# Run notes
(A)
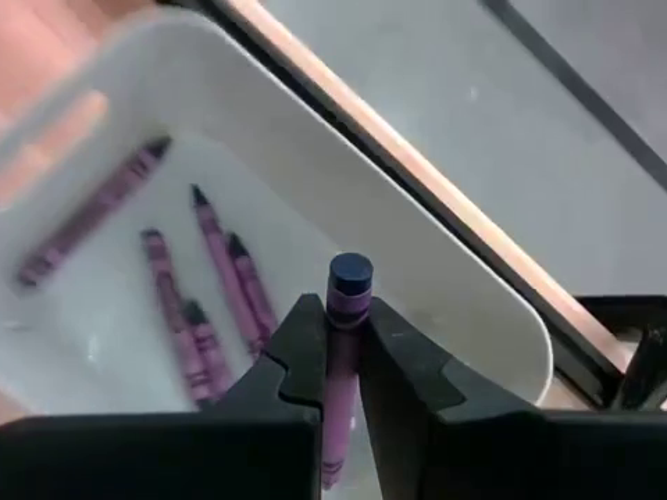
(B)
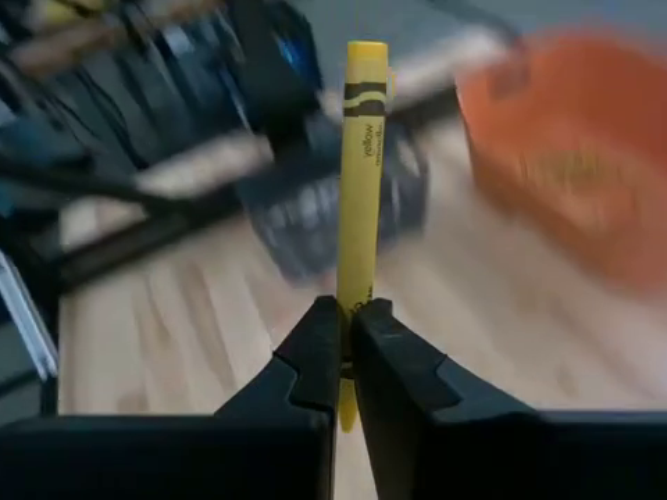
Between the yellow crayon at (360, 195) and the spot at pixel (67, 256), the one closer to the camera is the yellow crayon at (360, 195).
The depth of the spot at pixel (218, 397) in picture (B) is 43 centimeters.
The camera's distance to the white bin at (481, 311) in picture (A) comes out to 19 centimeters.
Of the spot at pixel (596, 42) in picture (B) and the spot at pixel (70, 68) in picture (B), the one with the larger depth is the spot at pixel (70, 68) in picture (B).
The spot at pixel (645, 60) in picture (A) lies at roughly 151 centimeters from the camera.
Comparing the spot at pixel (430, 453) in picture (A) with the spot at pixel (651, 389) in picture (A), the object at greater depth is the spot at pixel (651, 389) in picture (A).
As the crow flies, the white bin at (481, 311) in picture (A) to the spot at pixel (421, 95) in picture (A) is 118 centimeters.
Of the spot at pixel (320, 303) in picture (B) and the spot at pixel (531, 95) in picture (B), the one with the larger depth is the spot at pixel (531, 95) in picture (B).
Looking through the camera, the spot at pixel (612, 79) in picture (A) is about 146 centimeters away.
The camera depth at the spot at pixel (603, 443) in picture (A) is 4 centimeters.
